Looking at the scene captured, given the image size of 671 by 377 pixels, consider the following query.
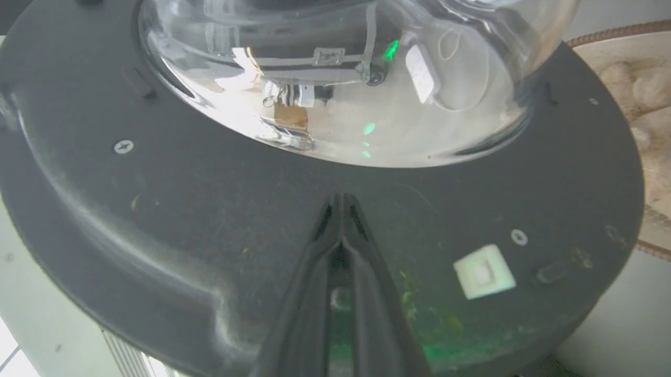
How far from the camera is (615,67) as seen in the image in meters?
0.34

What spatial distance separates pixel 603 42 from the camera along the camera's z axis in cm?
30.5

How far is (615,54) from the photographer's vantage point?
32.0cm

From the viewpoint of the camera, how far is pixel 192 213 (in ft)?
0.36
